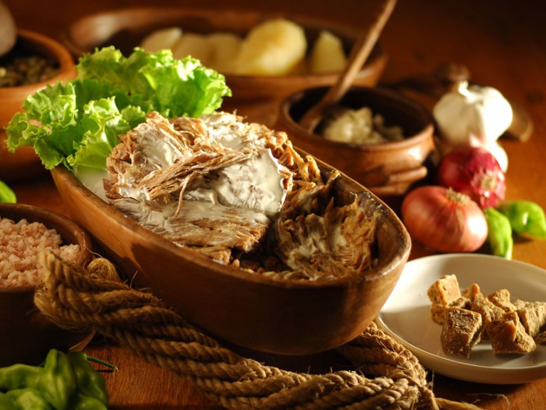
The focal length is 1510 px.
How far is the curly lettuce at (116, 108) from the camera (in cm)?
104.5
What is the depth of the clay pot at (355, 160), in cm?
113.3
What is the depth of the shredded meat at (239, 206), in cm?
93.3
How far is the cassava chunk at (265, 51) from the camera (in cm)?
132.3
